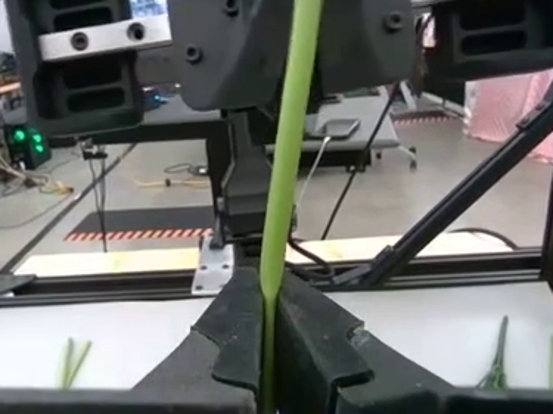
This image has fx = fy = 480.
Range to the point at (397, 59)?
5.7 inches

The point at (449, 255) vs the point at (160, 324), which is nearer the lens?
The point at (160, 324)

How far away does the point at (121, 21) sit from the point where this was shot?
6.5 inches

Can you estimate how far the point at (397, 59) is from the point at (118, 209)?
132.0 inches

At what distance from the camera does the point at (118, 209) appear?
129.5 inches

